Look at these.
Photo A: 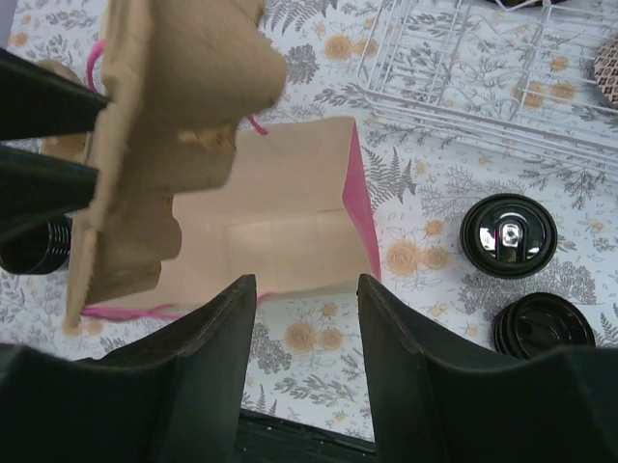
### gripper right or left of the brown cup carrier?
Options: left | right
right

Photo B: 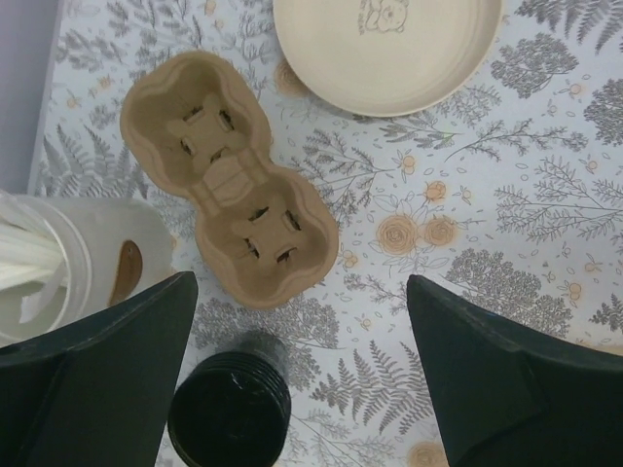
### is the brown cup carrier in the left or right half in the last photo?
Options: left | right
left

